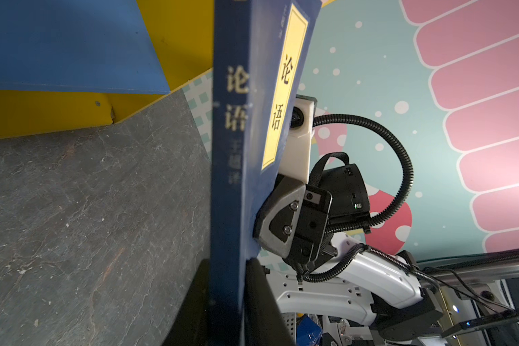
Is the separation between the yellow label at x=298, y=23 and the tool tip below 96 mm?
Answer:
No
